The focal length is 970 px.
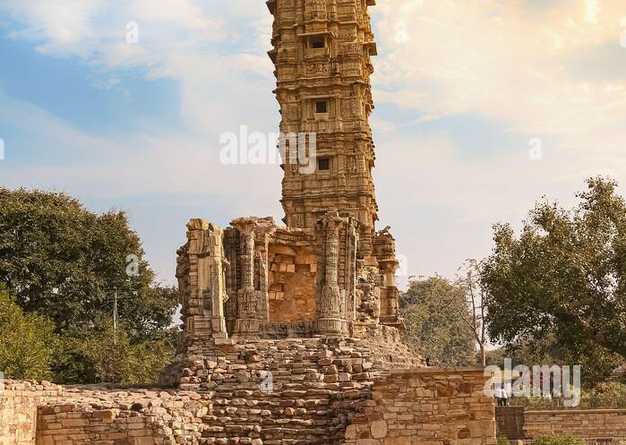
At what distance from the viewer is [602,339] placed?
101ft

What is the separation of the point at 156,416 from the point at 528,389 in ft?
113

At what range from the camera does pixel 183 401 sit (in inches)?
774

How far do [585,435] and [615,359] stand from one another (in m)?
9.32

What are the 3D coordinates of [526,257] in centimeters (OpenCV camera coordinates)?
(680, 111, 3137)

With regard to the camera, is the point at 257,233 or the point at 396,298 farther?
the point at 396,298

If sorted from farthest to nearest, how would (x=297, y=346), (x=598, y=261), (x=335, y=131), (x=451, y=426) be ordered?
(x=335, y=131) → (x=598, y=261) → (x=297, y=346) → (x=451, y=426)

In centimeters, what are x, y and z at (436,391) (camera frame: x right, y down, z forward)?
(226, 310, 1802)

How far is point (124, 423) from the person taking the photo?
17.8 meters

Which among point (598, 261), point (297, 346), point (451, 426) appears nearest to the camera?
point (451, 426)

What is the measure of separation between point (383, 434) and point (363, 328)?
6.72 m

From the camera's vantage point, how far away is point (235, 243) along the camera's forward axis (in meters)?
23.9

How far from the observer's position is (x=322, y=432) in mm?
19237

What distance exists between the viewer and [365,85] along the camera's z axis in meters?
40.0

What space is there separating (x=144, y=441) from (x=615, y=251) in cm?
1847

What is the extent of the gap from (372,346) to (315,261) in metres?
4.83

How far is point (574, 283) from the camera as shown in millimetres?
30585

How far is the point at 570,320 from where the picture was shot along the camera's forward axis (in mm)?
31172

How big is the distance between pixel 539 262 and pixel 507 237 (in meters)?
1.88

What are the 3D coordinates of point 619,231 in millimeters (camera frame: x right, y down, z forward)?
(9644, 271, 31058)

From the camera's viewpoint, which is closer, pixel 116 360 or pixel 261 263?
pixel 261 263

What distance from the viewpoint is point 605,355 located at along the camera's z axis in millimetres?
32185

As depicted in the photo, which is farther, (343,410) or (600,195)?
(600,195)
